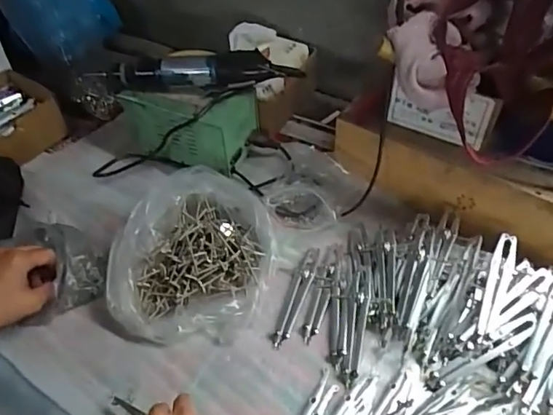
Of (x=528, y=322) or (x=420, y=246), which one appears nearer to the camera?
(x=528, y=322)

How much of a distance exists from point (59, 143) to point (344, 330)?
491mm

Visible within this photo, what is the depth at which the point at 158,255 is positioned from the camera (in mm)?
558

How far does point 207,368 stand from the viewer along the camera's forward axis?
0.494 metres

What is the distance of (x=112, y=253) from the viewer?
54.7cm

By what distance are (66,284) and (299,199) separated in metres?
0.280

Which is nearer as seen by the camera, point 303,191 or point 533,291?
point 533,291

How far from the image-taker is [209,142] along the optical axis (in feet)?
2.051

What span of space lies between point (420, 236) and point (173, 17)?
570 millimetres

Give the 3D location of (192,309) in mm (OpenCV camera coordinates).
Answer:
(-87, 105, 515)

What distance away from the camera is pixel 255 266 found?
0.547m

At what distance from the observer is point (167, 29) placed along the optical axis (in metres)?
0.854

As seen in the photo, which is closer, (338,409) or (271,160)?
(338,409)

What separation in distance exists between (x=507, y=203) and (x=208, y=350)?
34.9cm

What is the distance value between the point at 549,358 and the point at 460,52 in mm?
305

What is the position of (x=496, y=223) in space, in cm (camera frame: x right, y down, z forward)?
(24.6, 1.8, 55.9)

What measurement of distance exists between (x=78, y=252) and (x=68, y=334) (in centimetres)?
9.1

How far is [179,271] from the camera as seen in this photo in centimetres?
55.1

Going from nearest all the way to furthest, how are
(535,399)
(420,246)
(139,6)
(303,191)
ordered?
(535,399) → (420,246) → (303,191) → (139,6)

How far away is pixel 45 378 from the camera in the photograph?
0.494m

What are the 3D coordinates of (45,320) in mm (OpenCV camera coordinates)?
(-246, 120, 532)

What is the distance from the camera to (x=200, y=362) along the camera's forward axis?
0.498 metres

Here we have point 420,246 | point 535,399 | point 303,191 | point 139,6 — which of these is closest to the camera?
point 535,399
